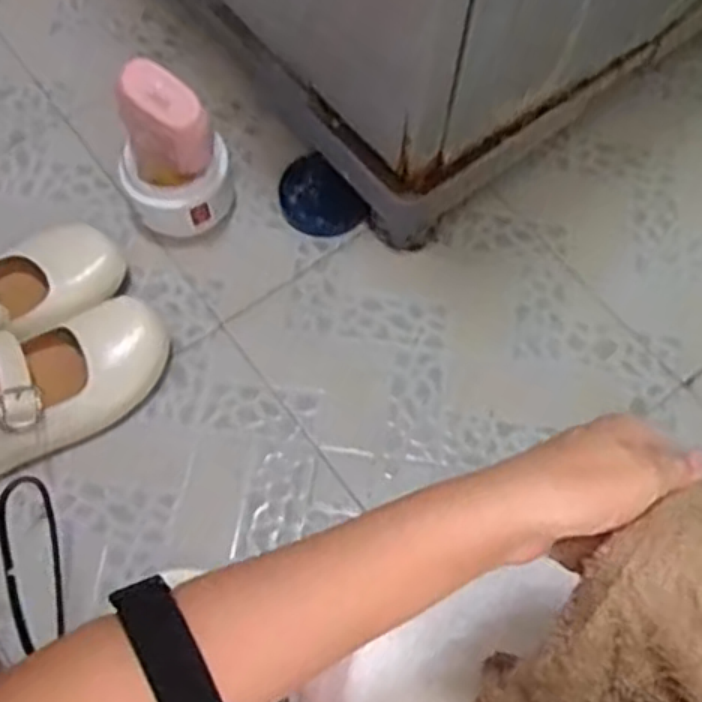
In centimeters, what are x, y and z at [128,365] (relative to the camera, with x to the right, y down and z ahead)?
(-19.4, 1.2, 73.6)

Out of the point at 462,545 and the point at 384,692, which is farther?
the point at 384,692

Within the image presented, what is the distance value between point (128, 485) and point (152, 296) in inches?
7.29

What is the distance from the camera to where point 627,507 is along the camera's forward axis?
36.1cm

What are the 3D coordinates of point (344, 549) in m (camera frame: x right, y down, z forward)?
(-0.003, 0.081, 0.343)

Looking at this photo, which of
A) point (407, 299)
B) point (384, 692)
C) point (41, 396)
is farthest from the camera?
point (407, 299)

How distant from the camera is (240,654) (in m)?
0.325

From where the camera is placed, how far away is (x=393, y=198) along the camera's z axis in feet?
2.545

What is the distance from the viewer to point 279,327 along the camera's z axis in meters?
0.796

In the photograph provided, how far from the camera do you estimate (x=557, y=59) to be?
28.61 inches

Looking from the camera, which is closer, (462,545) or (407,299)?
(462,545)

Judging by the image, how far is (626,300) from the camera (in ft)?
2.652

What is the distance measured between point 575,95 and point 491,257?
169 millimetres

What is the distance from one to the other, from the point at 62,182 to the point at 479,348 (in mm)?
447

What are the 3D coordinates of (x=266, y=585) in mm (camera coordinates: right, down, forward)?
(-34, 93, 334)

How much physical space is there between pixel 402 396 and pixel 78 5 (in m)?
0.587

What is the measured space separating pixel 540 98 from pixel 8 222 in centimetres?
52.5

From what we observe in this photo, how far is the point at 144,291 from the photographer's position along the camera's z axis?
0.814m

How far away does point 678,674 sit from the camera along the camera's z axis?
0.382 metres

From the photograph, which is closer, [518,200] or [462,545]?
[462,545]

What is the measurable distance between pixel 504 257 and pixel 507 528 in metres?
0.514

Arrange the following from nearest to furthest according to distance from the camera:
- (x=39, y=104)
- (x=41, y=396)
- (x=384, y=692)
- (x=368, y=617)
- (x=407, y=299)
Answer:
(x=368, y=617) → (x=384, y=692) → (x=41, y=396) → (x=407, y=299) → (x=39, y=104)

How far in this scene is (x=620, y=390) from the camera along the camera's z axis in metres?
0.774
